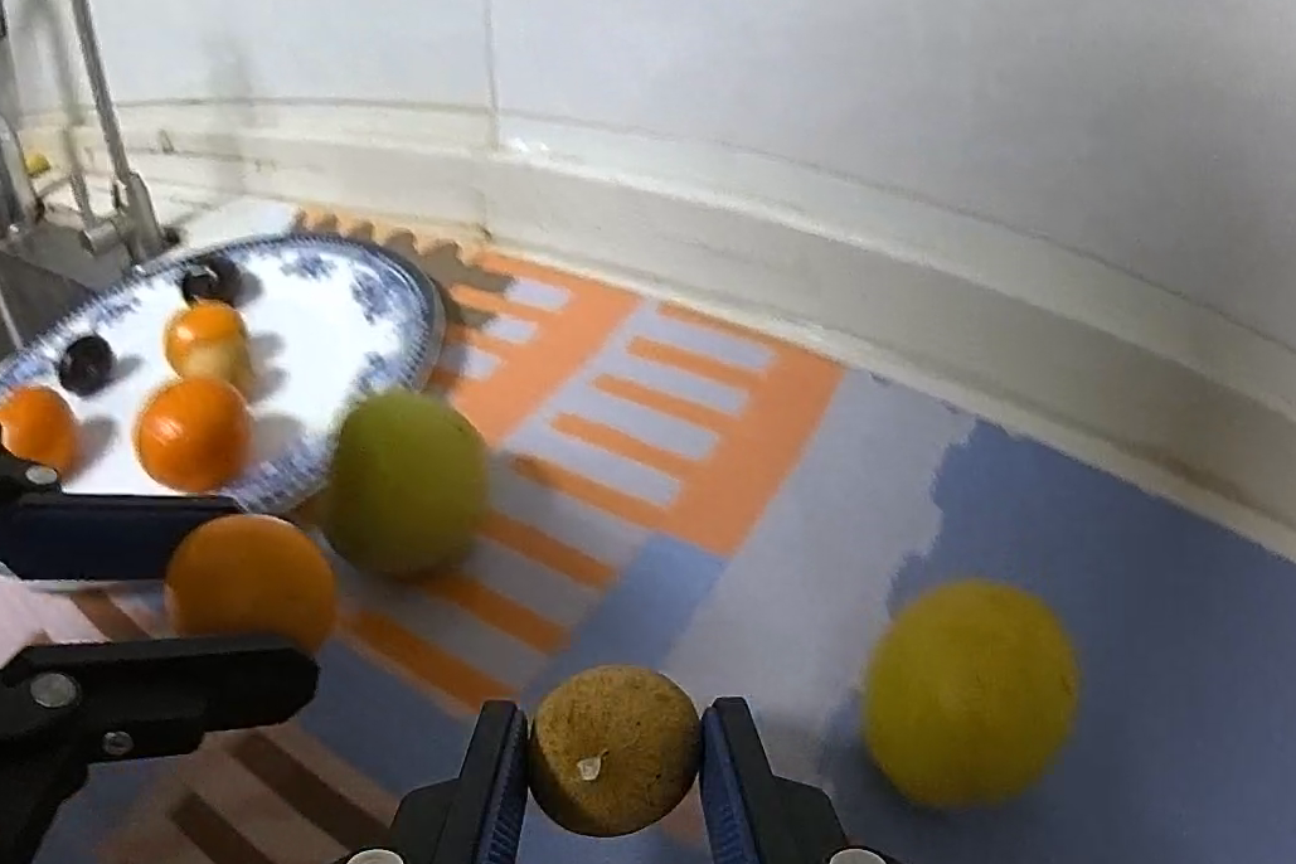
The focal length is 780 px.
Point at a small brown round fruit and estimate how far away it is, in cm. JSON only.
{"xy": [611, 750], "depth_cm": 11.1}
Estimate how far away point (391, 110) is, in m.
0.357
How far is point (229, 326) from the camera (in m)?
0.266
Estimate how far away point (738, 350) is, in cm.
28.0
